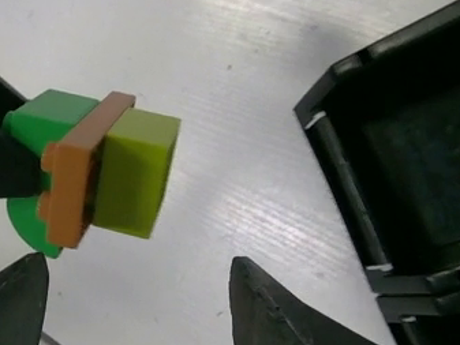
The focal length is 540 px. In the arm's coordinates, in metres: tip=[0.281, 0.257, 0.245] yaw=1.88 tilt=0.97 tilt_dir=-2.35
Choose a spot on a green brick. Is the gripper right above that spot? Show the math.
Green brick: pixel (139, 142)
Going straight down, the gripper lands at: (342, 216)
Offset right in the picture ≈ -0.005 m
Offset up in the picture ≈ 0.035 m
Picture right, in the arm's axes = (cos(yaw), sin(yaw)) = (cos(1.88), sin(1.88)) = (-0.304, 0.953)
Picture up, in the arm's axes = (-sin(yaw), cos(yaw)) = (-0.953, -0.304)
Move = offset right × picture right + offset up × picture up = -0.005 × (-0.304, 0.953) + 0.035 × (-0.953, -0.304) = (-0.032, -0.015) m
New position = tip + move = (0.281, 0.257) + (-0.032, -0.015) = (0.249, 0.242) m
Length of the move = √((-0.032)² + (-0.015)²) = 0.035 m
Lined up (within 0.02 m)? 0.035 ≥ 0.02, so no
